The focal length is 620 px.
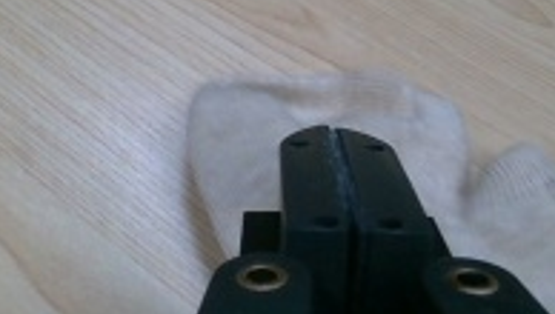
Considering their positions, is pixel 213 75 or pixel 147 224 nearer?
pixel 147 224

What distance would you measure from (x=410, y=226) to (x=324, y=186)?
1.7 centimetres

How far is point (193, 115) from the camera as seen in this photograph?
0.160 meters

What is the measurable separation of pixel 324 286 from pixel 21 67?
0.124 metres

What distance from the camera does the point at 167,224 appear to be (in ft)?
0.506

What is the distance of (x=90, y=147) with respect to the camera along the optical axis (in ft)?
0.530

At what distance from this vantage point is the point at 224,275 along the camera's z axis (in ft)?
0.246

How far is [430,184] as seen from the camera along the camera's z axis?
0.502 feet

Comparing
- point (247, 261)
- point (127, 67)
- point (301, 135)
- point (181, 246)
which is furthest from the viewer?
point (127, 67)

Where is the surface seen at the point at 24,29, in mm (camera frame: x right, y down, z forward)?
(-72, -36, 177)

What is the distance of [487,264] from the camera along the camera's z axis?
77 millimetres

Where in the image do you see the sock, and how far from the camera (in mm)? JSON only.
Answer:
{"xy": [533, 215], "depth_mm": 137}

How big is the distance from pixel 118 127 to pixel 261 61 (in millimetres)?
47

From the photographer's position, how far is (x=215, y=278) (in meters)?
0.075

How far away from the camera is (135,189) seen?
0.516ft

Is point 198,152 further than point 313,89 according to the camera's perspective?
No

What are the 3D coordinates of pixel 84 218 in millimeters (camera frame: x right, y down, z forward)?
(-47, 15, 152)
